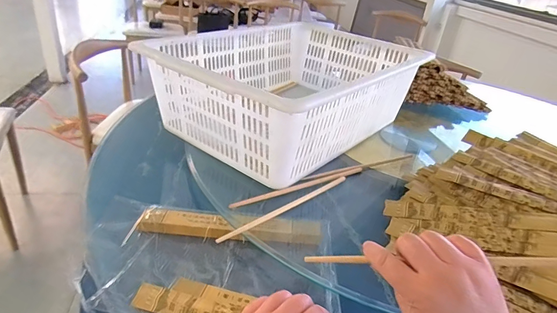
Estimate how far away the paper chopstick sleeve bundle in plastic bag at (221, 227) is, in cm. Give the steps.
Opposite edges: (133, 224), (323, 226)
Real size ~ 26.8 cm
Size in pixels = sqrt((323 - 133)**2 + (226 - 224)**2) = 190 px
Focal length ~ 360 px
Depth = focal length * real size / size in pixels = 360 * 26.8 / 190 = 50.8 cm
